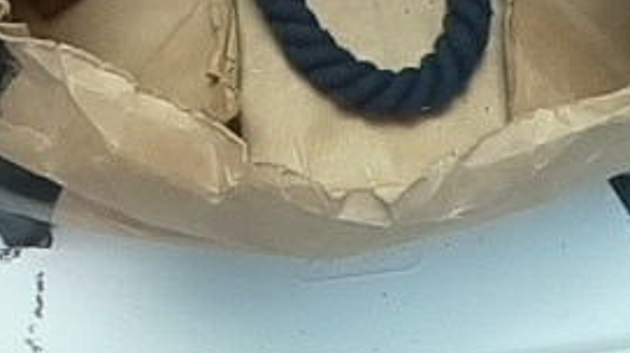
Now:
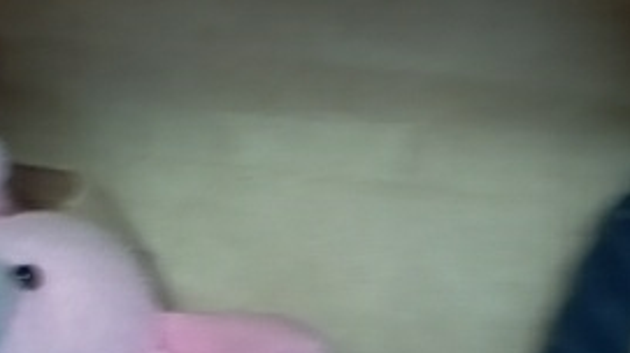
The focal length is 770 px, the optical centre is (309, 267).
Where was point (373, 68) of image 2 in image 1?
out of view
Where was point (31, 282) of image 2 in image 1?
out of view
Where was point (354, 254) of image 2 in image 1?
out of view
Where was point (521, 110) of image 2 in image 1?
out of view
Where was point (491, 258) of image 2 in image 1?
out of view
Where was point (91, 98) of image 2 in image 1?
out of view
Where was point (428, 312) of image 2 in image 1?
out of view
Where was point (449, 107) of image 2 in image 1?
out of view
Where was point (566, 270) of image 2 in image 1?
out of view
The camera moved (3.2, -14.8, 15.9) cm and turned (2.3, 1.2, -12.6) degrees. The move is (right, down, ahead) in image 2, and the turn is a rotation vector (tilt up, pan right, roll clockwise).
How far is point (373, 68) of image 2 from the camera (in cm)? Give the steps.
Same point in image 1: out of view, so can't triangulate
Depth by eye ~ 14.3 cm
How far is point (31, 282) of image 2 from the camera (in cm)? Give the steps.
Same point in image 1: out of view, so can't triangulate
Depth by eye ~ 11.3 cm
